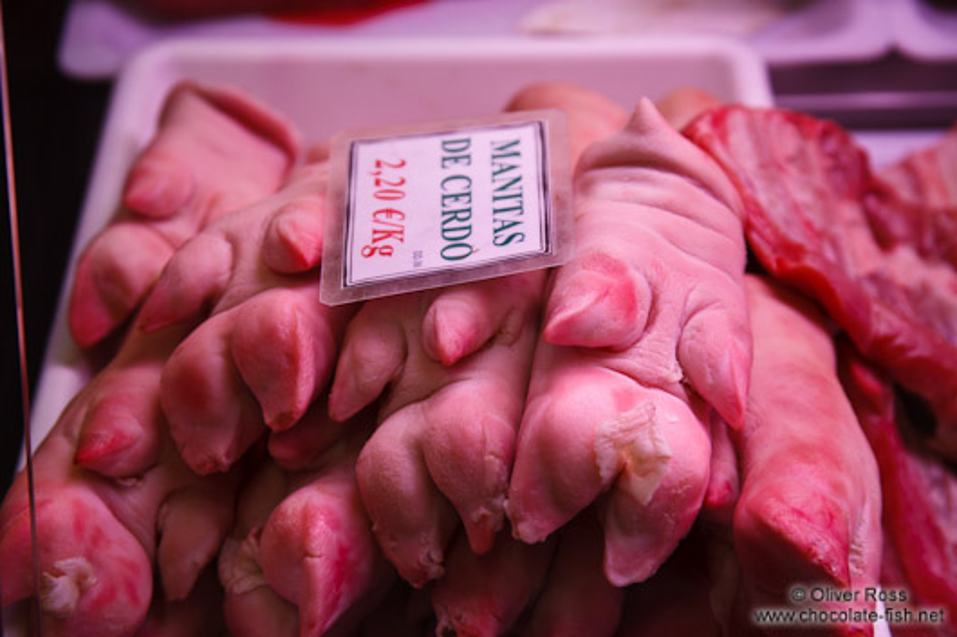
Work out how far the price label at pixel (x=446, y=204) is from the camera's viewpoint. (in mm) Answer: 422 mm, roughly.
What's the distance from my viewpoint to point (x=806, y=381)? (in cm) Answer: Somewhere near 41.7 cm.
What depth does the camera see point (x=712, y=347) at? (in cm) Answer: Maybe 37.7 cm.
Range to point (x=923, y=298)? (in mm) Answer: Approximately 512 mm.
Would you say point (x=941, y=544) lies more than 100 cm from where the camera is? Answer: No.
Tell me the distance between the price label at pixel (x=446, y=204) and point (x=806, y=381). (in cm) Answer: Somewhere around 11.8 cm.
